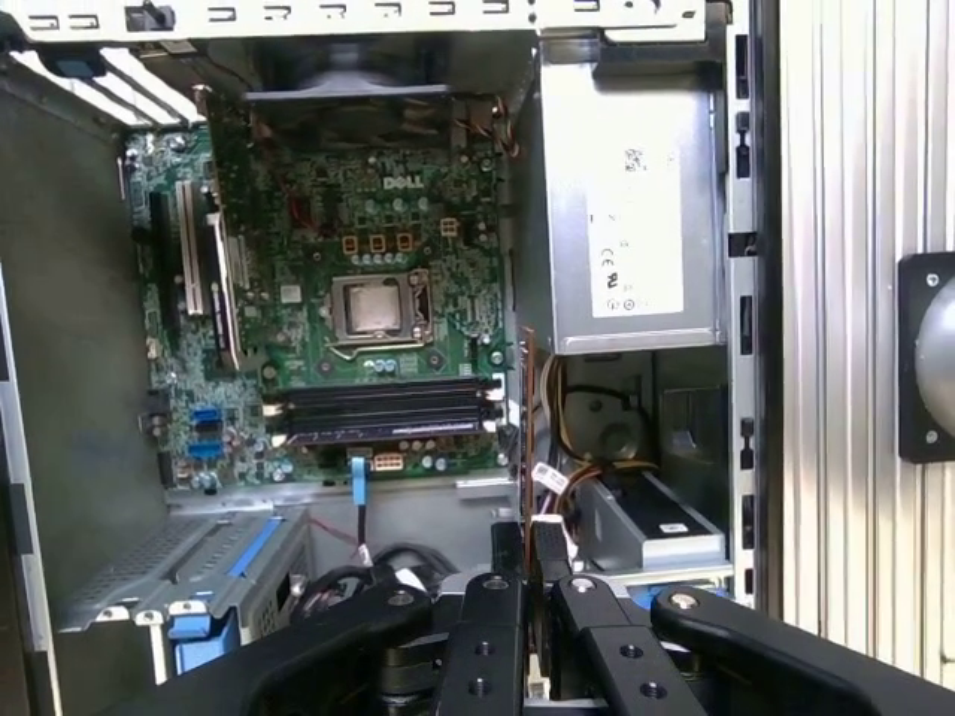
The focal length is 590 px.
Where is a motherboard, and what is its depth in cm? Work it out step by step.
Location: (323, 284)
Edge pixels: (144, 301), (501, 279)
Size in the image = sqrt((501 - 144)^2 + (301 - 279)^2) = 358 px
Physical size ≈ 24.3 cm
Depth = focal length * physical size / size in the image = 590 * 24.3 / 358 = 40.0 cm
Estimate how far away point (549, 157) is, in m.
0.263
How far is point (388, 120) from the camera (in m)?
0.299
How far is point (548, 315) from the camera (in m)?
0.283
